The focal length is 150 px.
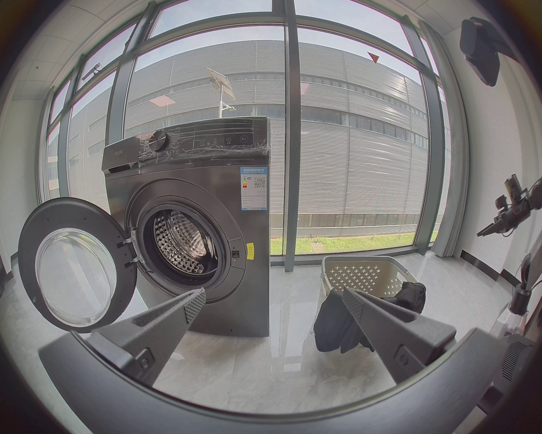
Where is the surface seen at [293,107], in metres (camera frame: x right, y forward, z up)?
(0.133, 0.745, 0.653)

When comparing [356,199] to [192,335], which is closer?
[192,335]

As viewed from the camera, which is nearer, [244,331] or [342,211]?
[244,331]

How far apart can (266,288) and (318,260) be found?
0.80 m

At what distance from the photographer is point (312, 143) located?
0.93 metres

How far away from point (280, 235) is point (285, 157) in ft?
1.86

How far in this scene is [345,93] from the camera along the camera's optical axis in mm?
815

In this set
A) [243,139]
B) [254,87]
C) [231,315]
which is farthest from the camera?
[254,87]

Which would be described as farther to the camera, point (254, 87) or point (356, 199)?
point (356, 199)

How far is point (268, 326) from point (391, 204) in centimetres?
135.3

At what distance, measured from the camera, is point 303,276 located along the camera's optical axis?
3.362 ft

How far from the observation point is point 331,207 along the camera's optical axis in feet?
3.54

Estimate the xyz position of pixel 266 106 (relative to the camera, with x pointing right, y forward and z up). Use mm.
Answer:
(-34, 870, 765)

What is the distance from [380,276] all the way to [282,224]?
0.71 metres

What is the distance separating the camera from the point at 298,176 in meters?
0.87

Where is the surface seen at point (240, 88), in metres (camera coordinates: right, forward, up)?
(-0.218, 0.825, 0.917)

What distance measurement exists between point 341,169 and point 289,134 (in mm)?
467

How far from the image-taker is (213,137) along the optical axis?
12.58 inches

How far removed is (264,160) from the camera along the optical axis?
345 millimetres

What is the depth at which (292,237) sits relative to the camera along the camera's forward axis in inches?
38.85

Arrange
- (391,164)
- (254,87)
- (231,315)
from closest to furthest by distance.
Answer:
(231,315) < (254,87) < (391,164)

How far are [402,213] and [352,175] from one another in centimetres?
72.0

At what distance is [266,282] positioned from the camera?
451 mm
